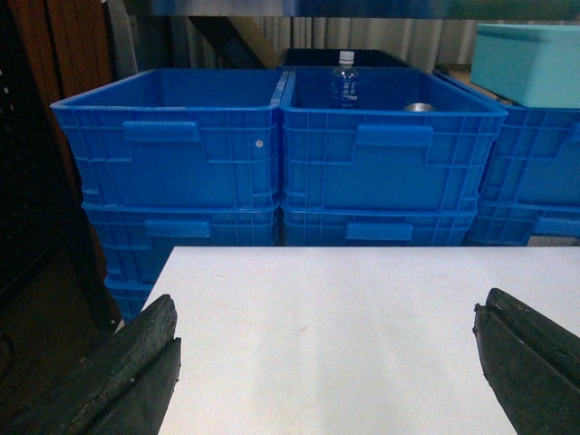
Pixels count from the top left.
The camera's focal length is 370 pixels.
[request] What's the 3D distance pixel x=386, y=406 to the white table @ x=335, y=309?
[reply] Around 0.140 metres.
[request] What's the 3D distance pixel x=280, y=421 to pixel x=114, y=381?
[reply] Around 0.301 metres.
[request] What's the 3D distance pixel x=480, y=109 to pixel x=392, y=144?
[reply] Around 0.170 metres.
[request] What's the 3D distance pixel x=450, y=157 to pixel x=329, y=417?
[reply] Around 0.391 metres.
